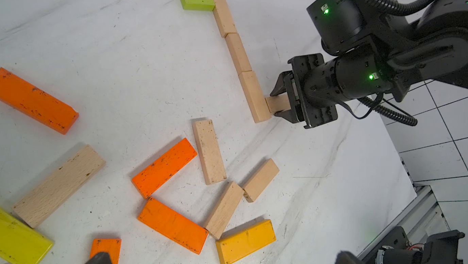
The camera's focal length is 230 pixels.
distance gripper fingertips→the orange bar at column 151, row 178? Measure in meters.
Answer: 0.212 meters
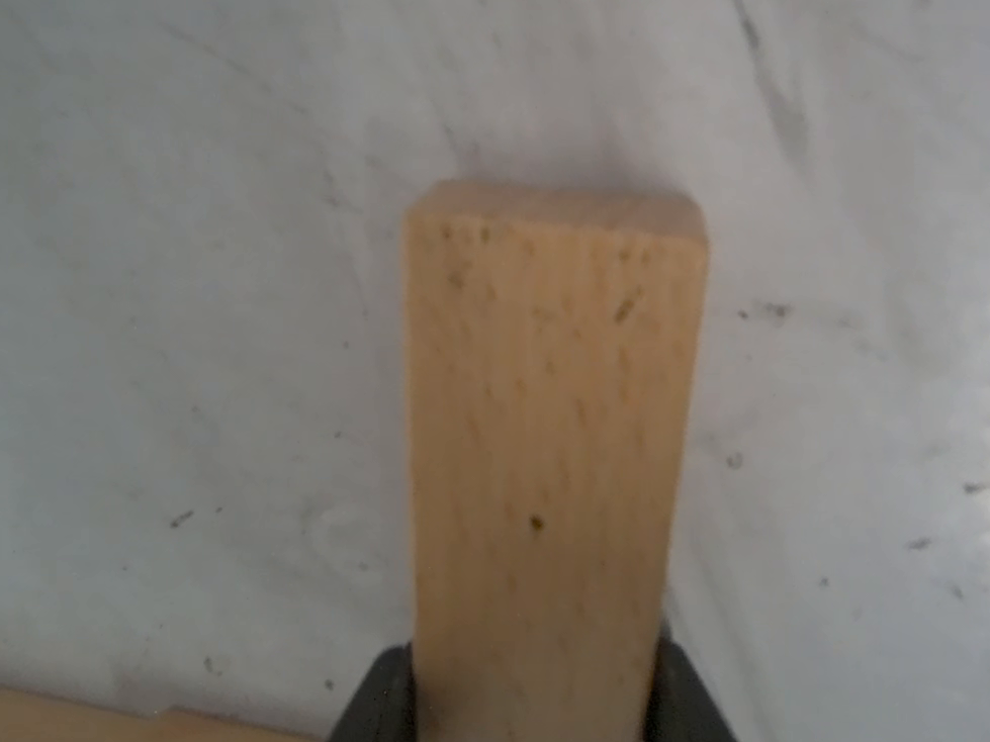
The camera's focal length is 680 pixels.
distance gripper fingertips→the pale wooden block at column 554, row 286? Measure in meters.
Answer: 0.060 meters
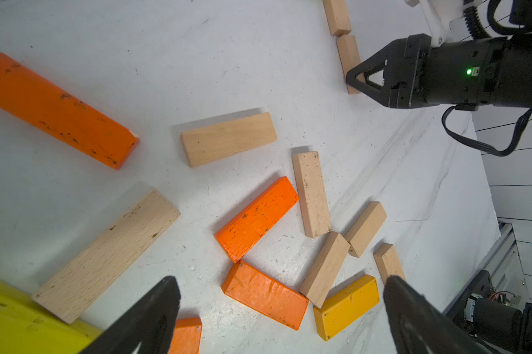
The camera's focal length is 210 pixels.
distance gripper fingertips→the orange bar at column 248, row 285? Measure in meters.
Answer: 0.115 meters
